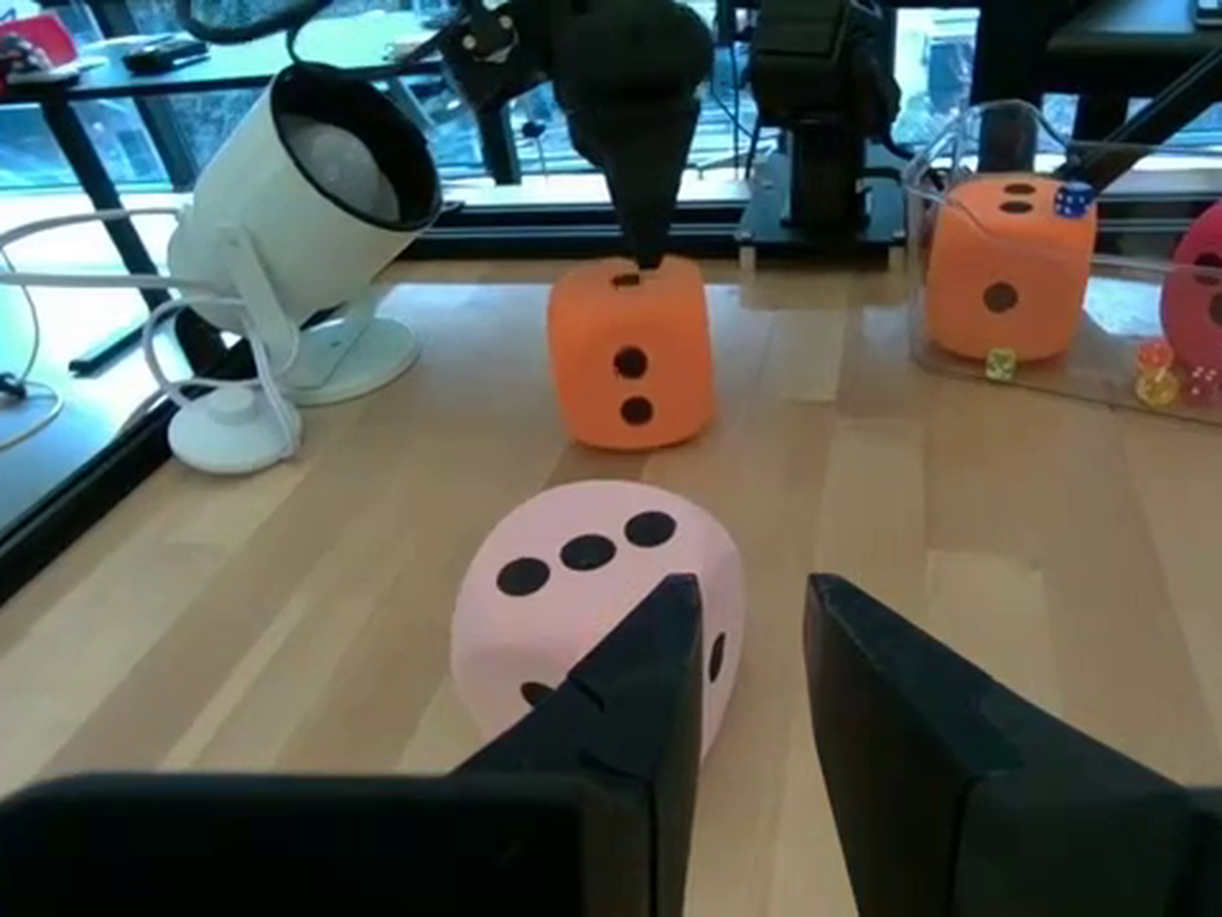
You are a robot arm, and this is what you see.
If someone blew on the small blue die at [1075, 194] from the side facing the middle of the photo, which way would it drift in the image, left or right?
Answer: right
From the camera's view, the space between the small blue die at [1075, 194] and the pink die at [584, 548] lies on which side of the small blue die at [1075, 194], left or right?
Answer: left
In a depth image where larger numbers mean farther from the camera, which would have the smaller value, the pink die at [584, 548] or the orange dice at [627, 317]?
Answer: the pink die
Would the pink die at [584, 548] lead if the pink die at [584, 548] and the small blue die at [1075, 194] got reeled in toward the camera together?
Answer: yes
